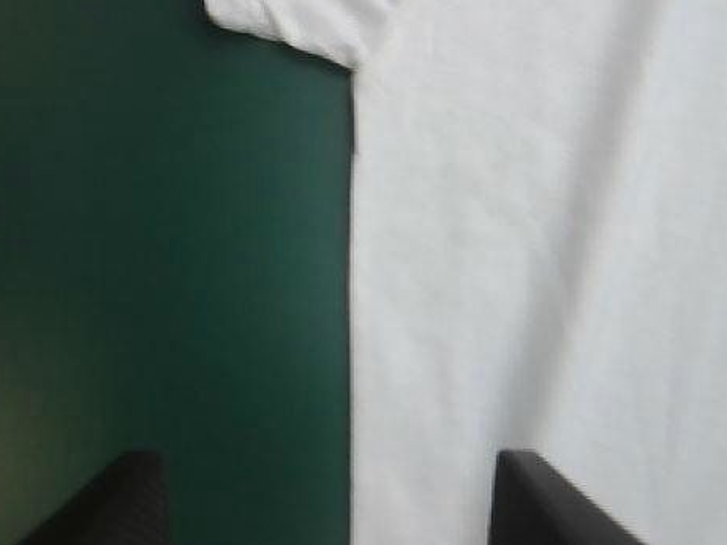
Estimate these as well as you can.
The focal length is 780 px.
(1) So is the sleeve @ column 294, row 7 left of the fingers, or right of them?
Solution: left
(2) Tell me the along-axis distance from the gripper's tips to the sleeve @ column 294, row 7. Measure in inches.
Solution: approximately 8.9 in
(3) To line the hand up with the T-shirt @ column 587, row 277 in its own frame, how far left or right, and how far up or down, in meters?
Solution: right by 0.094 m, then down by 0.021 m
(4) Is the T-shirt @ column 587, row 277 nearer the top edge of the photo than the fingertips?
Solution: yes
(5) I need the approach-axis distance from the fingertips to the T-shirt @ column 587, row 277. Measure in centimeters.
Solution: approximately 16.7 cm
